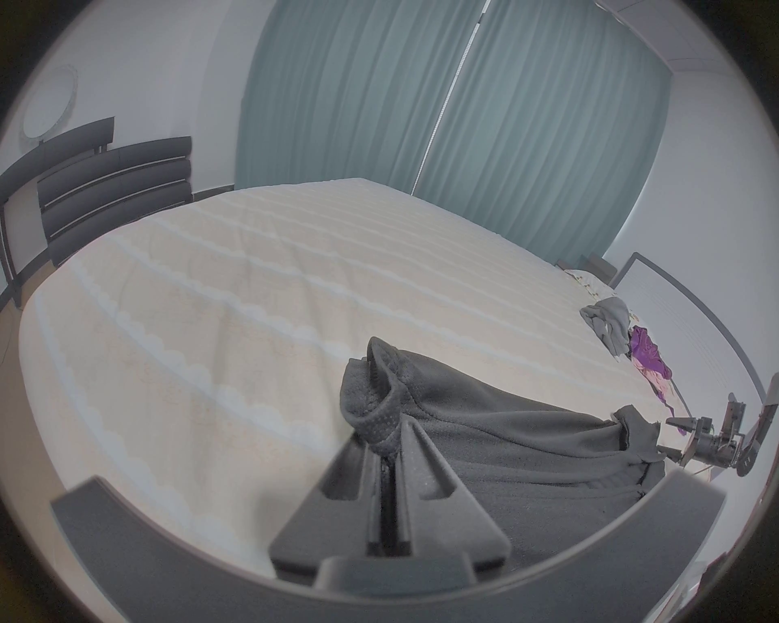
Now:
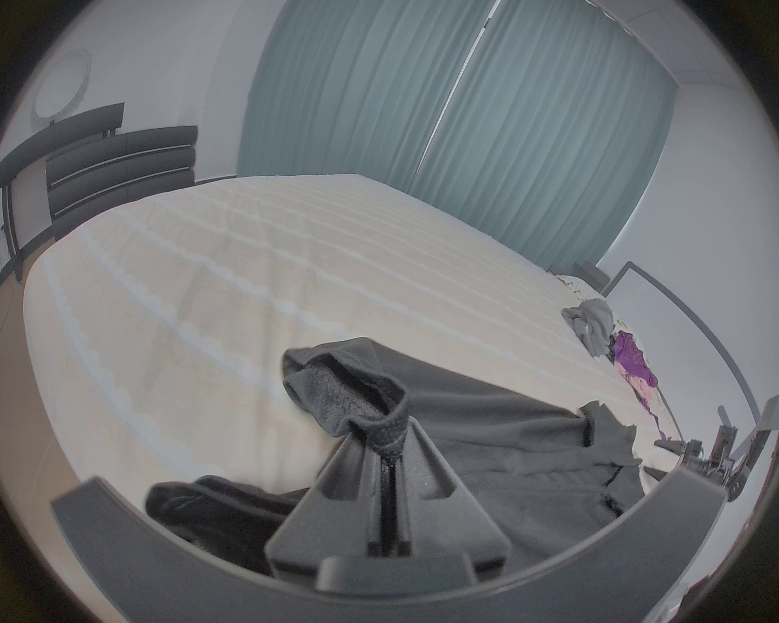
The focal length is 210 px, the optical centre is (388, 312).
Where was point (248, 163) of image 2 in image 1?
[245, 172]
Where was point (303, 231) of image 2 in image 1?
[329, 250]
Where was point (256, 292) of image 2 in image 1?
[299, 335]
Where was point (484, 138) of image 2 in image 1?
[486, 135]
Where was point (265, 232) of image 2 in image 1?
[289, 254]
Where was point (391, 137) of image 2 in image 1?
[392, 138]
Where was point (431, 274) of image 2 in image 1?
[465, 289]
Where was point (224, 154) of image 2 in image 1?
[220, 164]
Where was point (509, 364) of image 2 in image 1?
[553, 379]
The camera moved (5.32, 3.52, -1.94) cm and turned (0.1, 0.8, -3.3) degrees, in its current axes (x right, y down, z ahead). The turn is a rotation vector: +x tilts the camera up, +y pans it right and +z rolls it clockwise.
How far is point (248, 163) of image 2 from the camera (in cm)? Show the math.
In image 1: (245, 172)
Lens distortion: too large to triangulate
Depth ≈ 149.1 cm
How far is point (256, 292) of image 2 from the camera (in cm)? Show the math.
In image 1: (299, 335)
Lens distortion: too large to triangulate
Depth ≈ 18.9 cm
